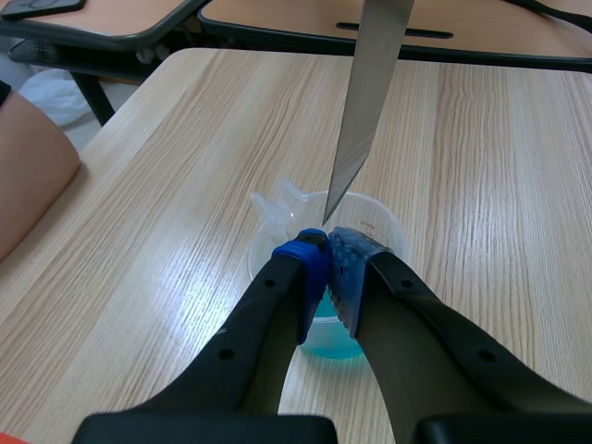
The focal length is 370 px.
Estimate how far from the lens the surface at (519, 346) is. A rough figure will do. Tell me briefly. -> Approximately 26 centimeters.
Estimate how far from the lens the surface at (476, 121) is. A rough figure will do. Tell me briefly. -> Approximately 41 centimeters.
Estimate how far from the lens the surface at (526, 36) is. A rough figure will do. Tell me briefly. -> Approximately 51 centimeters.
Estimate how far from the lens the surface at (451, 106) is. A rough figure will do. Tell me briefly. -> Approximately 43 centimeters.
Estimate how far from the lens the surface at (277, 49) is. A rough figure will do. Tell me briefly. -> Approximately 59 centimeters.
